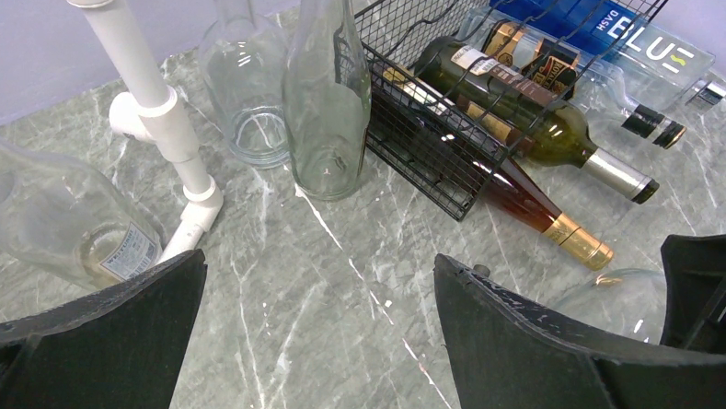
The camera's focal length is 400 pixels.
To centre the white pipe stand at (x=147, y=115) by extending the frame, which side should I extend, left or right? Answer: Left.
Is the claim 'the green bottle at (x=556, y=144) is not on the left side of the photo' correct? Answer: Yes.
